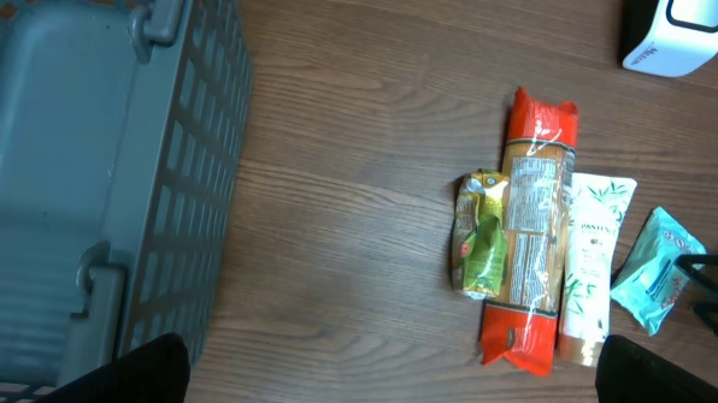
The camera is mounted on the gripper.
What distance is the basket at (135, 209) from the robot's fingertips, in metres? Format: JSON
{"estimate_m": 0.136}

Checking alignment with the packet at (480, 246): does the arm go left or right? Format: JSON
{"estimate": "right"}

how far do the fingers have to go forward to get to the packet at (480, 246)
In metres, please. Format: JSON
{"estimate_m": 0.268}

